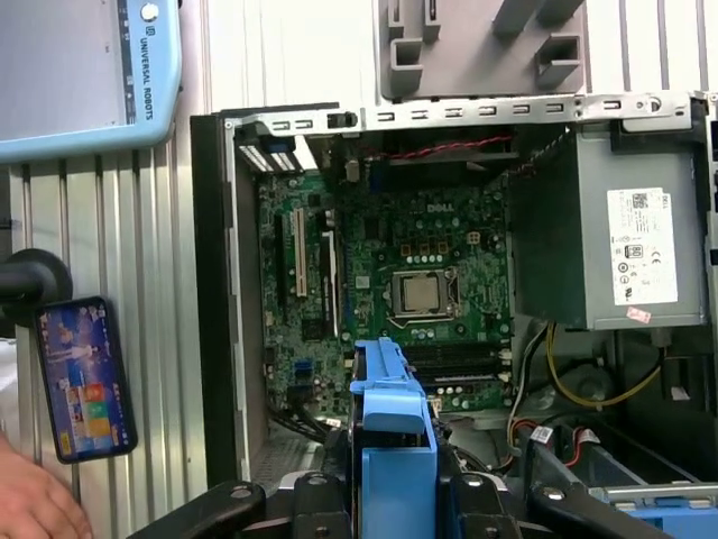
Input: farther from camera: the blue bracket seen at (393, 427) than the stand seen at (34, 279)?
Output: no
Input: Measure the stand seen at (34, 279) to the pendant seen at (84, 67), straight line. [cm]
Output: 22.0 cm
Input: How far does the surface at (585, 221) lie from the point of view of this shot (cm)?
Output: 29.8 cm
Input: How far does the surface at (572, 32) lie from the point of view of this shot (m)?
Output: 0.452 m
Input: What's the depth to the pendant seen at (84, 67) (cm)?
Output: 44.1 cm
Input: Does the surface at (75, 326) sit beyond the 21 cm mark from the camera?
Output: yes
